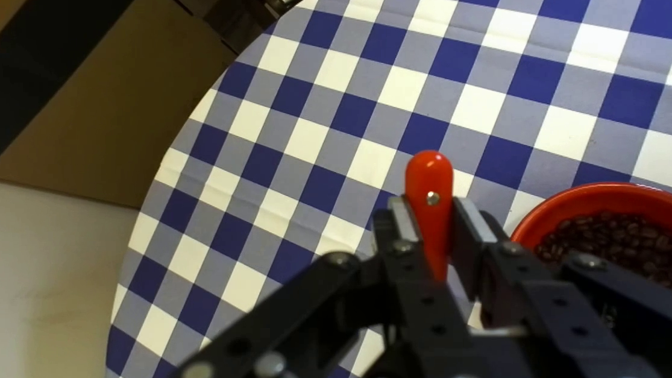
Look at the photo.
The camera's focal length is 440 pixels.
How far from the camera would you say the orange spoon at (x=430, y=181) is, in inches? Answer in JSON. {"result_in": 6.2}
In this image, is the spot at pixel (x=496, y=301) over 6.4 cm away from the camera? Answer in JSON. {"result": true}
